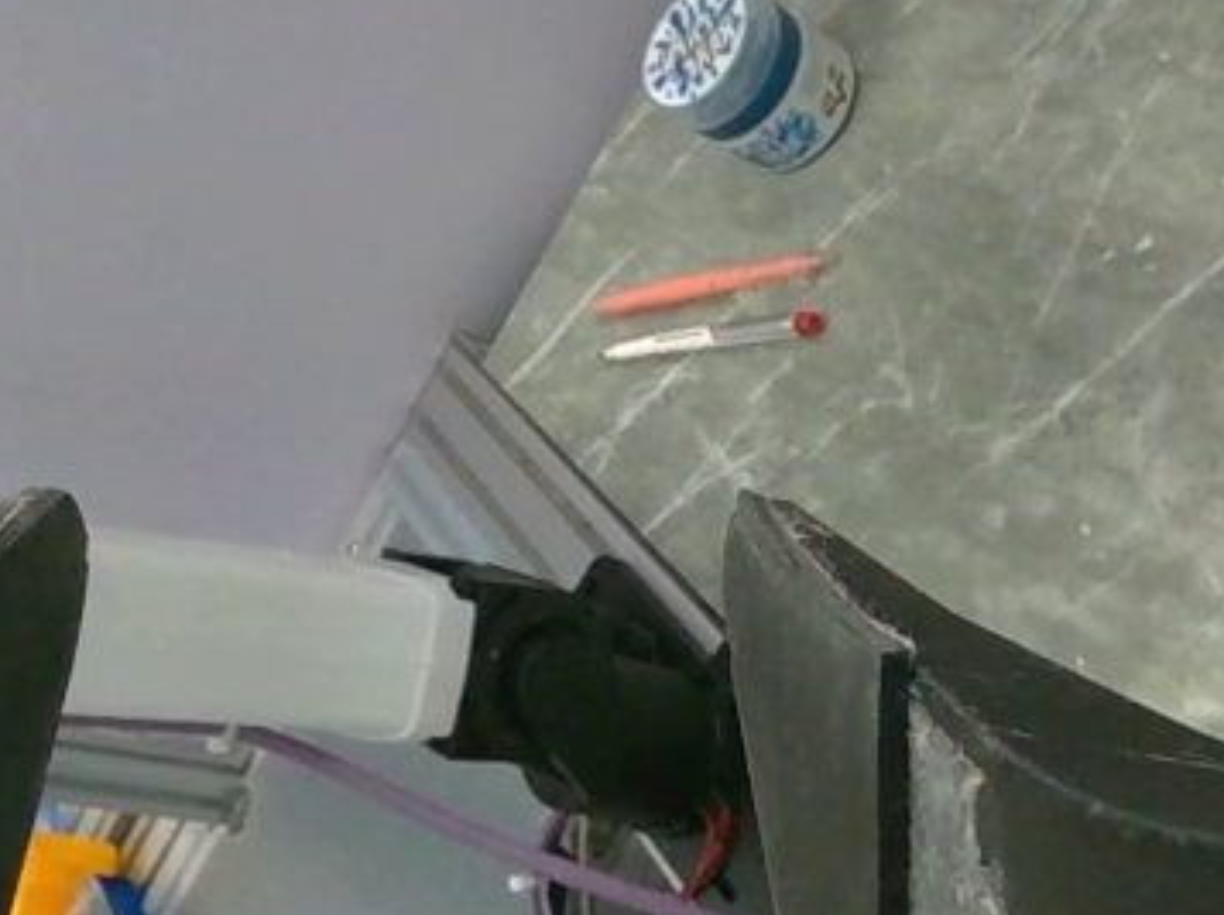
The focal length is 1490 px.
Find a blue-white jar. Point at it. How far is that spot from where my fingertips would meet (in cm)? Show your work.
Where the fingertips would meet: pixel (401, 533), depth: about 14.9 cm
Blue-white jar: pixel (749, 77), depth: about 61.7 cm
Forward = object depth - fingertip depth = 61.7 - 14.9 = 46.8 cm
Right of the fingertips: about 12.6 cm
Down from the fingertips: about -13.0 cm
Total distance = sqrt(forward^2 + right^2 + down^2) = sqrt(46.8^2 + 12.6^2 + (-13.0)^2) = 50.2 cm
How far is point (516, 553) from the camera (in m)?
0.733
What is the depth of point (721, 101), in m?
0.623
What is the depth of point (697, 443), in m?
0.661
